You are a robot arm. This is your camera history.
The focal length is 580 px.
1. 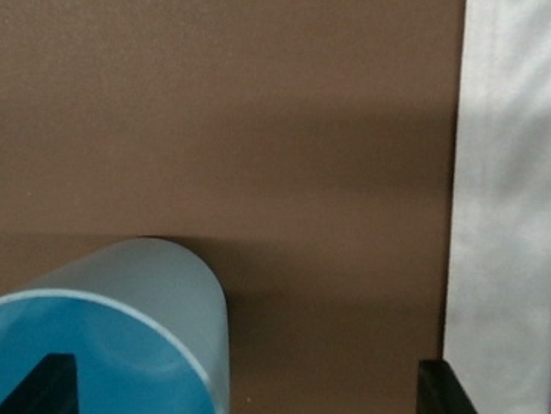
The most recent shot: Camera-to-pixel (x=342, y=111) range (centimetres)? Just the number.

20.1

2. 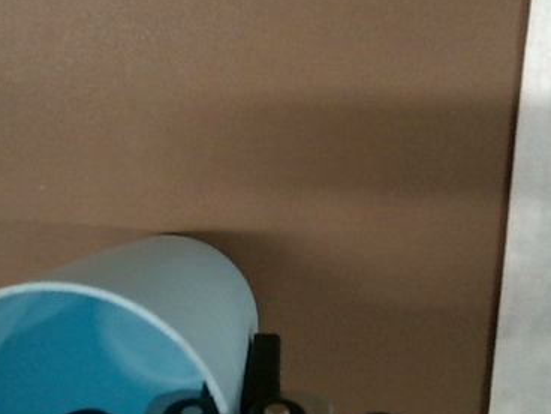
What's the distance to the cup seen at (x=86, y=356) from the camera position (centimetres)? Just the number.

19.4

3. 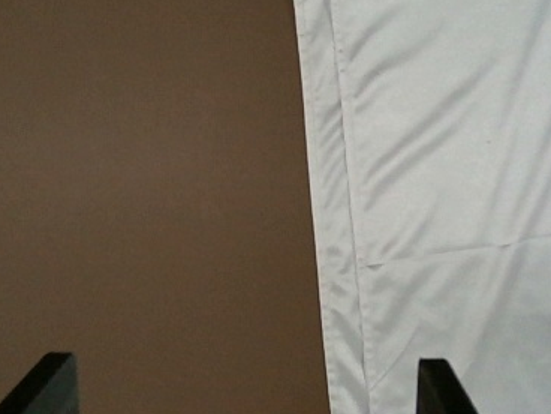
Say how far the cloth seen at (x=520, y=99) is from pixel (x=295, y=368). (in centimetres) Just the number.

38.9

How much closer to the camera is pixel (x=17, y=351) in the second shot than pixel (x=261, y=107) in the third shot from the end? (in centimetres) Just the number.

3.2

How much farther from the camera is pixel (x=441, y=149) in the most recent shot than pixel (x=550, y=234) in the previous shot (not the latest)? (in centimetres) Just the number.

45.4

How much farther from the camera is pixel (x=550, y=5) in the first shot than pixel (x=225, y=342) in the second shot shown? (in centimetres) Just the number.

5.1

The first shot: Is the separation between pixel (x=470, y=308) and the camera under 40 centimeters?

Yes.

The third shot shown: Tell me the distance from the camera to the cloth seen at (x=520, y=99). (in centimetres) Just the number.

63.3

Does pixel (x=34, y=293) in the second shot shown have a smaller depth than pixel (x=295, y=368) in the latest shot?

Yes.

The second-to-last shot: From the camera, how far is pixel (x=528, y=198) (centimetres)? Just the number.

18.4

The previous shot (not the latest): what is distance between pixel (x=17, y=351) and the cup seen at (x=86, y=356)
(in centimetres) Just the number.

2.9

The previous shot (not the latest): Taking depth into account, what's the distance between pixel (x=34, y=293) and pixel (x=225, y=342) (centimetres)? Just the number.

6.7

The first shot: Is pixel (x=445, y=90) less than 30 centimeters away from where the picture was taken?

Yes.

